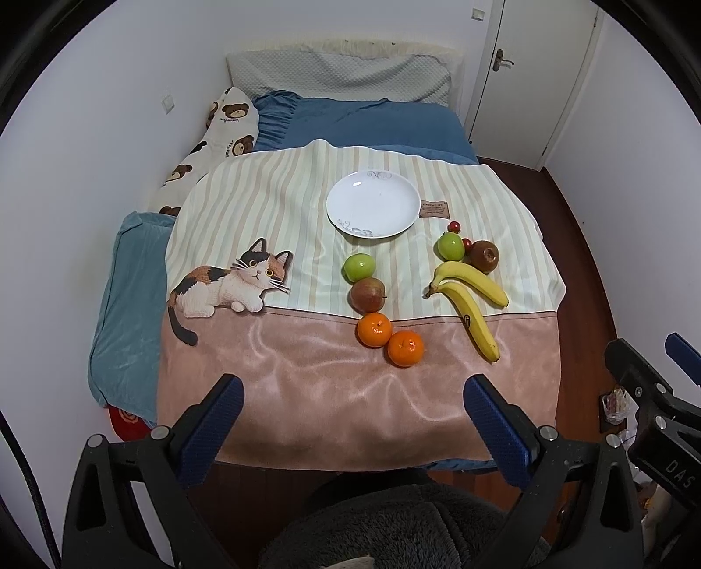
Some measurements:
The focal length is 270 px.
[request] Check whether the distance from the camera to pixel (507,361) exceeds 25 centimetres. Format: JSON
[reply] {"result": true}
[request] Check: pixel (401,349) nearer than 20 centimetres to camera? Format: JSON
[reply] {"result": false}
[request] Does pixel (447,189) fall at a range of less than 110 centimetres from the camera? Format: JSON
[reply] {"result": true}
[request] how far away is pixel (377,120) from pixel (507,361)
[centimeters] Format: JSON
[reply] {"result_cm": 139.5}
